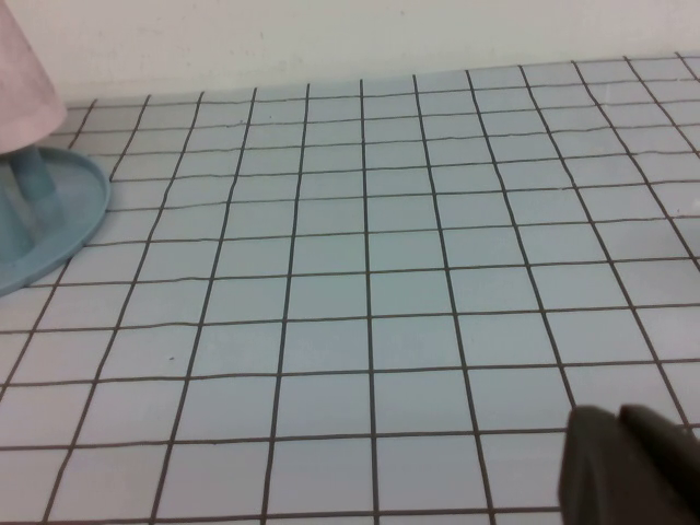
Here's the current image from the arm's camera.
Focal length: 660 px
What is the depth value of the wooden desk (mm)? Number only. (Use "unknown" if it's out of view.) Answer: unknown
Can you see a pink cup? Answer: yes
